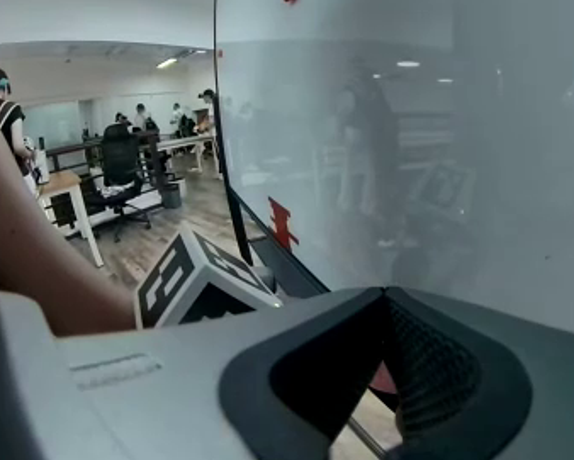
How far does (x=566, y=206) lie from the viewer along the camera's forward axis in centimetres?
7.0

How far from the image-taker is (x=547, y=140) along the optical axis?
0.067 metres

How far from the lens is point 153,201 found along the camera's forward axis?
3604mm

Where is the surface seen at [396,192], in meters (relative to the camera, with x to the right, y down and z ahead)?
(0.078, -0.025, 0.175)

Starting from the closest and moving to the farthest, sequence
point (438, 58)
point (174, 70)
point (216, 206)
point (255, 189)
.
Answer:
point (438, 58) → point (255, 189) → point (216, 206) → point (174, 70)

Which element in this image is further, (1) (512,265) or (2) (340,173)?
(2) (340,173)

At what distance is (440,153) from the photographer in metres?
0.127

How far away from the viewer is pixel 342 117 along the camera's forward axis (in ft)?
0.692

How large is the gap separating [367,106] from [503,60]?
0.111m

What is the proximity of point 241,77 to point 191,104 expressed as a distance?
4498 millimetres

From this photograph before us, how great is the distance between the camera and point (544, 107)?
6.3 centimetres

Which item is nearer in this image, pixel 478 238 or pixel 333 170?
pixel 478 238

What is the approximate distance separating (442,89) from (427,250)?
0.112 metres

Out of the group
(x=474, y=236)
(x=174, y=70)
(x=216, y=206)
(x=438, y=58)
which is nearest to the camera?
(x=438, y=58)

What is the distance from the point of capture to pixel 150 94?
3897 millimetres

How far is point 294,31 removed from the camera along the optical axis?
0.815ft

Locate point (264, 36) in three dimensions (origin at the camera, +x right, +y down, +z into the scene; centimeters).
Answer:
(-5.6, -28.7, 33.9)

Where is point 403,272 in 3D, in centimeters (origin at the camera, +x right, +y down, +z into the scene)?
(9.1, 3.8, 19.9)

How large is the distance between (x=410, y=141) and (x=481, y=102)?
0.190ft

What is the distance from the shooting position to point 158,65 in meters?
3.745

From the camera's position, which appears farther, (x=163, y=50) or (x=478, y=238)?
(x=163, y=50)

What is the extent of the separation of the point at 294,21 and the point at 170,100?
474.5 centimetres

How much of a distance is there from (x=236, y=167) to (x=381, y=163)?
1.996 ft
